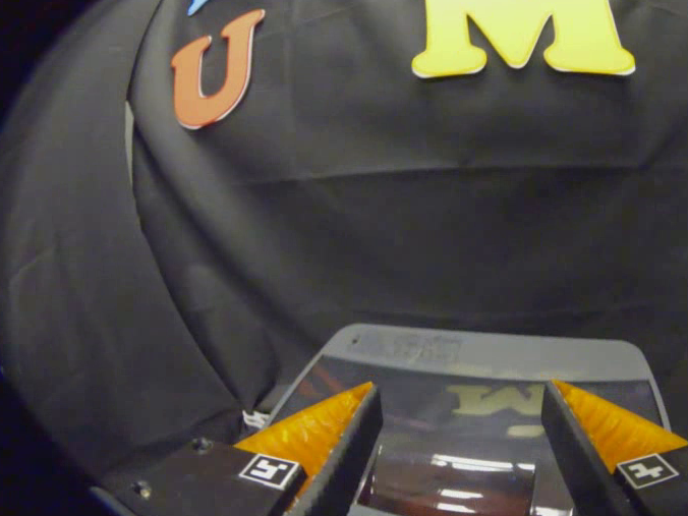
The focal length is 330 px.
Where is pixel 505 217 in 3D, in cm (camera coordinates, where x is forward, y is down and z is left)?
(48.2, -7.8, -25.8)

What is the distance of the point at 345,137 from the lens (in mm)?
542

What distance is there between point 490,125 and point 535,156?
3.59 inches

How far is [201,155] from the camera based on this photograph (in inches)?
27.92

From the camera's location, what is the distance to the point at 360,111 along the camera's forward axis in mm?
509

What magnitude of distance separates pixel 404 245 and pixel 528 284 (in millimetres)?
240

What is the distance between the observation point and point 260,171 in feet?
2.140

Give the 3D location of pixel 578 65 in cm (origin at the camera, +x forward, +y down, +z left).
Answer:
(31.2, -34.5, -30.9)

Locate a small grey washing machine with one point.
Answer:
(459, 351)

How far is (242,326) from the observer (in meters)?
0.918

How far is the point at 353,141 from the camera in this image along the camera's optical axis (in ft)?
1.768

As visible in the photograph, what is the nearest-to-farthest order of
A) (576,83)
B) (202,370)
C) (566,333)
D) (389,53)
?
(576,83)
(389,53)
(566,333)
(202,370)

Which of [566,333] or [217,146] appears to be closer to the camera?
[566,333]

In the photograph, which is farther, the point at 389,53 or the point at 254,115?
the point at 254,115

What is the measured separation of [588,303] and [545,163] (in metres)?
0.318

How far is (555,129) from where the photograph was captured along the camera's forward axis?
0.383 metres

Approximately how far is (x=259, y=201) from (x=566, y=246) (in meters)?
0.613

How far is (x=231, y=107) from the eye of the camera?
62.0 cm
